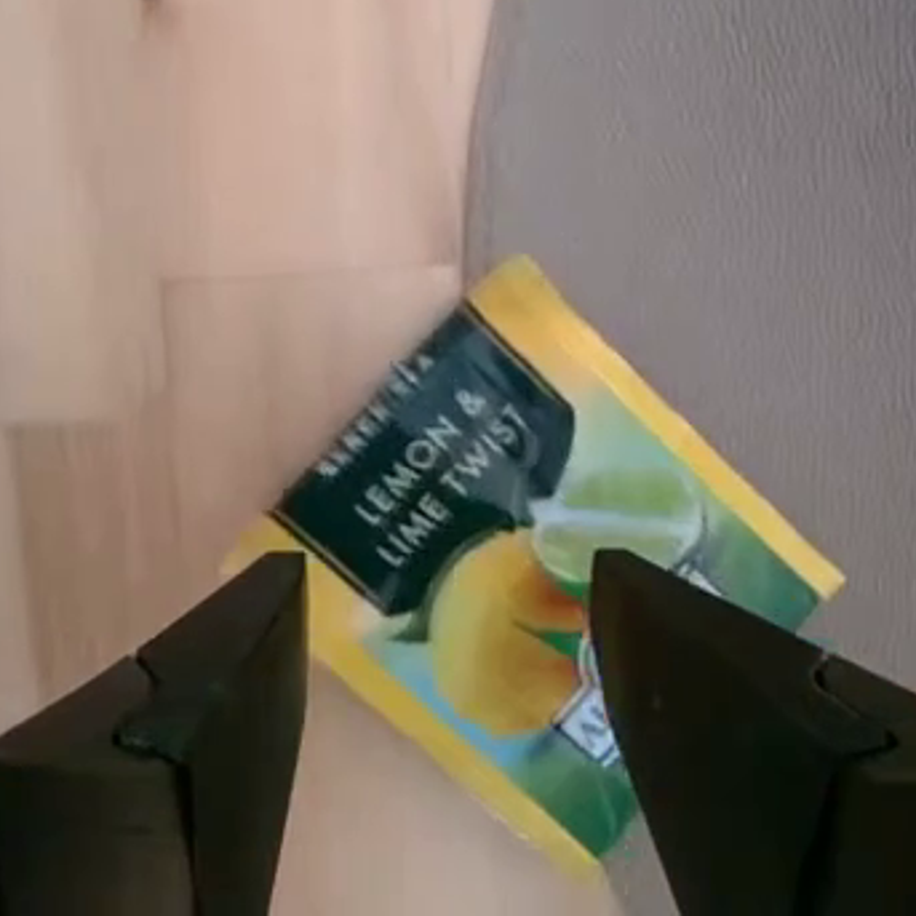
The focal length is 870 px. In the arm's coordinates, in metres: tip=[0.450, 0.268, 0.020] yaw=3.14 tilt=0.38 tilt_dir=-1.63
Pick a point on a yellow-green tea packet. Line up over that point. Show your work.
Yellow-green tea packet: pixel (530, 543)
Where the gripper would land: (441, 575)
Gap right in the image ~ 0.013 m
Gap up in the image ~ 0.004 m
Image right, in the arm's axes = (cos(yaw), sin(yaw)) = (cos(3.14), sin(3.14)) = (-1.000, 0.002)
Image up, in the arm's axes = (-sin(yaw), cos(yaw)) = (-0.002, -1.000)
Move = gap right * image right + gap up * image up = 0.013 * (-1.000, 0.002) + 0.004 * (-0.002, -1.000) = (-0.013, -0.004) m
New position = tip + move = (0.450, 0.268) + (-0.013, -0.004) = (0.437, 0.264) m
Length of the move = sqrt((-0.013)**2 + (-0.004)**2) = 0.014 m
Lined up before moving (within 0.02 m)? 0.014 < 0.02, so yes
